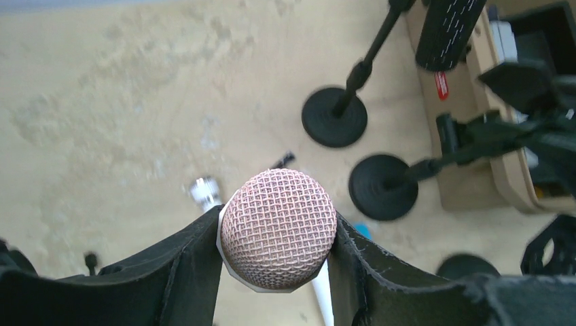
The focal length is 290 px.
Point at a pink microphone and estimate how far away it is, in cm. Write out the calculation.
Position in the image: (276, 223)
Endpoints: (242, 282), (311, 178)
Apparent size = √((311 − 242)² + (282 − 178)²) = 125 px
True size ≈ 4.6 cm
Distance = focal length × true size ÷ apparent size = 290 × 4.6 ÷ 125 = 10.7 cm
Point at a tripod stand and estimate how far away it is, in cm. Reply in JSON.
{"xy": [541, 95], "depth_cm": 17.6}
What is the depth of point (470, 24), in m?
0.227
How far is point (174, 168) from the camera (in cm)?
43.8
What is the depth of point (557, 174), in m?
0.190
